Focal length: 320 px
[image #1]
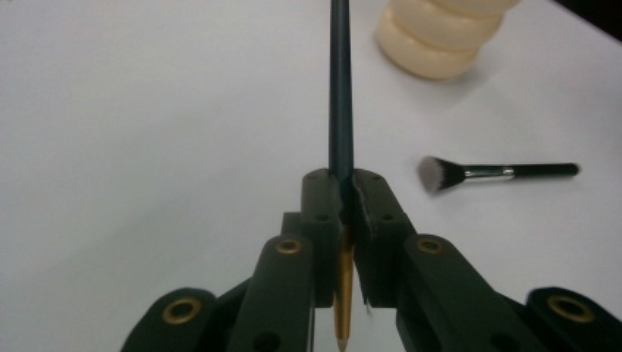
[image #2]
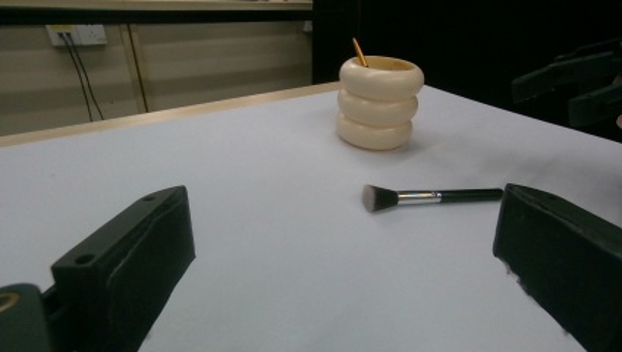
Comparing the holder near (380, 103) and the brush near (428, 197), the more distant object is the holder.
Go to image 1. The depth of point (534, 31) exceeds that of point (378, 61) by 9.6 cm.
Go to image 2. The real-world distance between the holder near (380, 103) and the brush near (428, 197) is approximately 12.6 cm.
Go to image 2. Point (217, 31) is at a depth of 149.8 cm.
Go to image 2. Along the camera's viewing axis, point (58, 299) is 5.6 cm out.
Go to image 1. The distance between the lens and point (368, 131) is 24.9 cm.
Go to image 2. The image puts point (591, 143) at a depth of 46.5 cm.
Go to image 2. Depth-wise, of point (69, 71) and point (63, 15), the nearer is point (63, 15).
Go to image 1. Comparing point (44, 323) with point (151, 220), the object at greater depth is point (151, 220).
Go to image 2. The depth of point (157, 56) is 139.6 cm.
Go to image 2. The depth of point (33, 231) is 24.5 cm.
